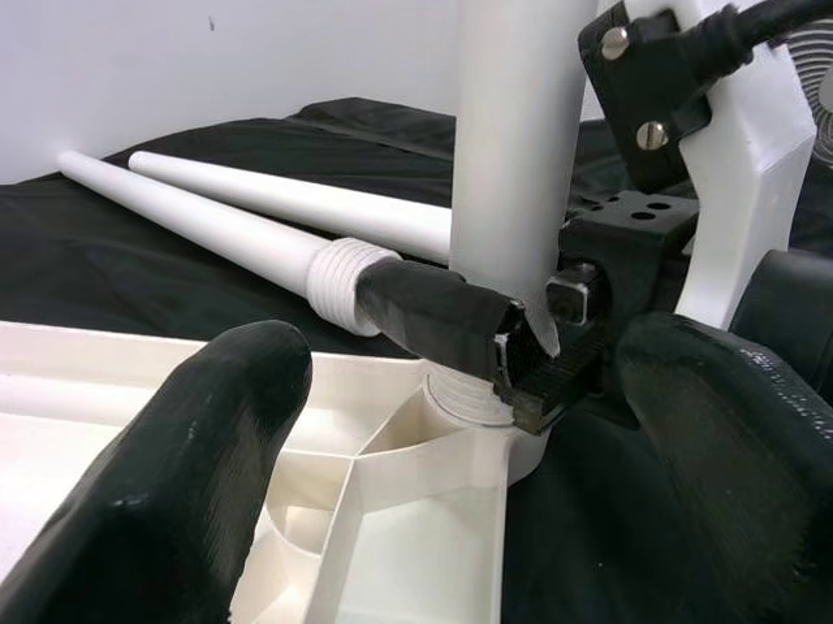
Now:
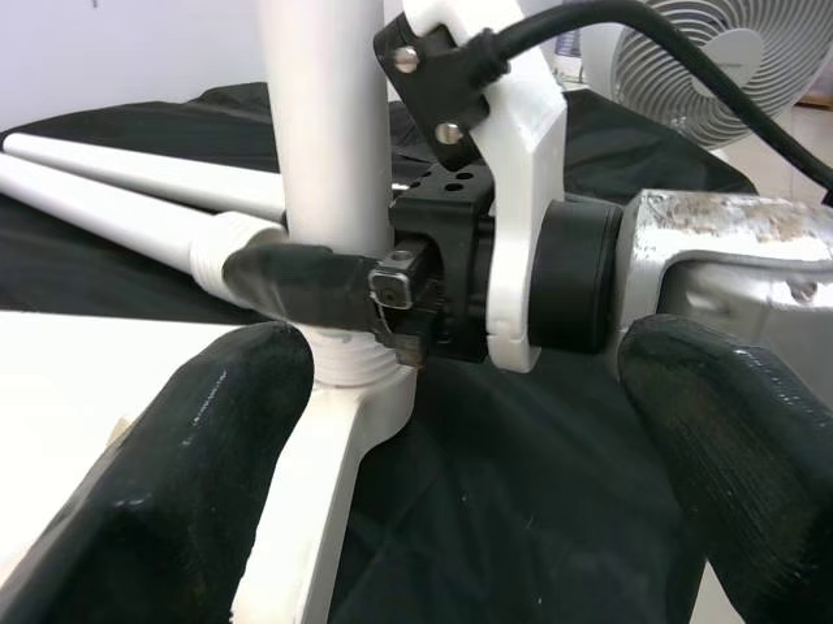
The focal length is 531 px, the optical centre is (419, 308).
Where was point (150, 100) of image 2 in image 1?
[253, 117]
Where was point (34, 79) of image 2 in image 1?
[157, 100]
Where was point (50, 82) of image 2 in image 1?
[170, 102]
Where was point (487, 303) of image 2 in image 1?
hidden
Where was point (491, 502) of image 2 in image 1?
[632, 574]
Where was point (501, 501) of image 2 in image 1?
[644, 573]
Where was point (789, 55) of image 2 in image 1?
out of view
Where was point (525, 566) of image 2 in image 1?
out of view
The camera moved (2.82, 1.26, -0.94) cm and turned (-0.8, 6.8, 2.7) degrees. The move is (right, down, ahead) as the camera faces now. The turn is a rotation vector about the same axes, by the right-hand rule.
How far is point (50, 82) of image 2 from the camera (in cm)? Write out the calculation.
Same point in image 1: (170, 102)
Lens distortion: small
Without the rotation = (170, 102) rotated by (0.8, -6.8, -2.7) degrees = (76, 93)
Shift in x = 76 − 50 = 26 px
Pixels from centre = 76 − 419 = -343 px
Depth = (focal length × move right − pixels from centre × move ahead) / shift = (531 × 2.82 − (-343) × (-0.94)) / 26 = (1497.42 − 322.42) / 26 = 1175 / 26 = 45.2 cm
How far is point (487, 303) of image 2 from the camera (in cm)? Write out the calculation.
Same point in image 1: hidden, so can't triangulate
Depth ≈ 14.4 cm
